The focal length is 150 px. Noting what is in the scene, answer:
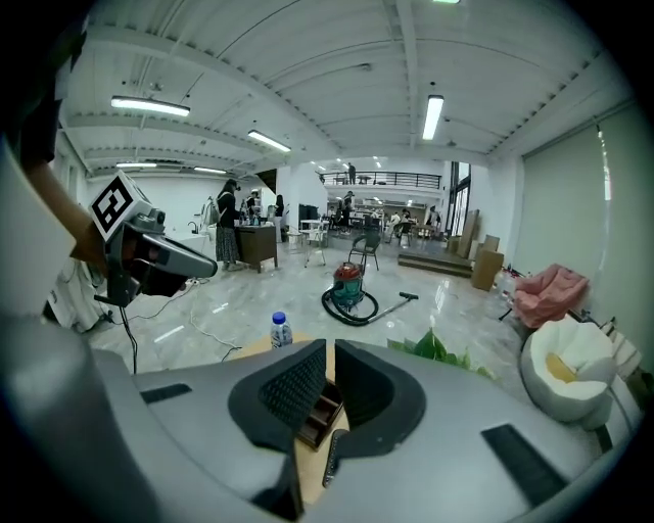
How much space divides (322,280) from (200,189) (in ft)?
19.56

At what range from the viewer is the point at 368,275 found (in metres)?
2.57

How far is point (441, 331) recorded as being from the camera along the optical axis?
1.24 meters

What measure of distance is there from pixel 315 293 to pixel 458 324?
1705 millimetres

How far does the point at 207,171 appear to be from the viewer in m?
4.14

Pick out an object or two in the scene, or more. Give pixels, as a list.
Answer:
- box (319,413)
- black remote (332,454)

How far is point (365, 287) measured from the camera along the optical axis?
2.13 meters

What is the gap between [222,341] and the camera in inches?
41.19

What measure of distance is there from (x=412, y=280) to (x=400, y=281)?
0.26 m

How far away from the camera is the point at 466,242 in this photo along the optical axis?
3.08m

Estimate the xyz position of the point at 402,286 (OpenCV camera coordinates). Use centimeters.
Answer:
(111.0, 34.7, 220.4)

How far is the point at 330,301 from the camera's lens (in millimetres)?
1732

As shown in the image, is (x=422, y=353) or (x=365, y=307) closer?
(x=422, y=353)

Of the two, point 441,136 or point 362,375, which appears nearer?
point 362,375

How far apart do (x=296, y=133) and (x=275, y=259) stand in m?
2.82

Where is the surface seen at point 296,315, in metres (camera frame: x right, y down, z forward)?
(-0.320, 0.517, 1.492)

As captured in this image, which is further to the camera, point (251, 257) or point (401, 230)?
point (401, 230)

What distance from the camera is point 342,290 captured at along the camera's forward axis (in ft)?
5.26
